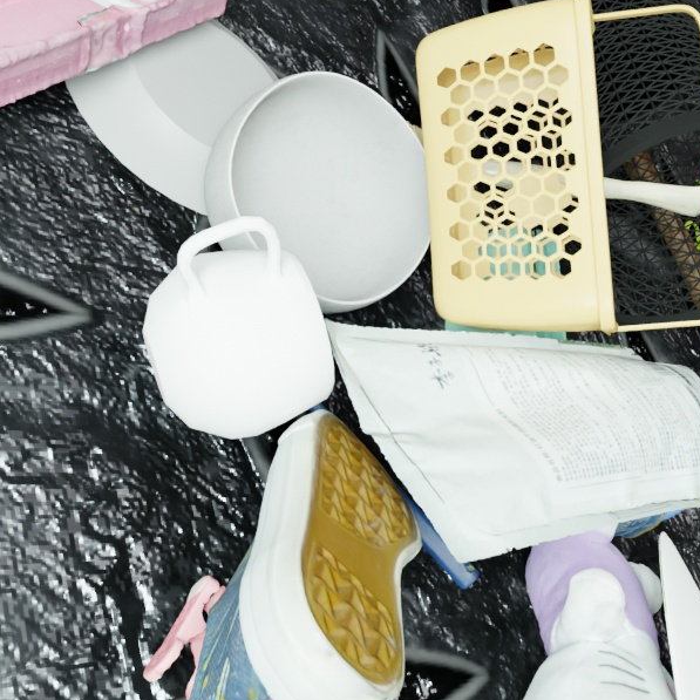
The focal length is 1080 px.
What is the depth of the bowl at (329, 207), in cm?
62.0
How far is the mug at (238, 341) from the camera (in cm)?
50.4
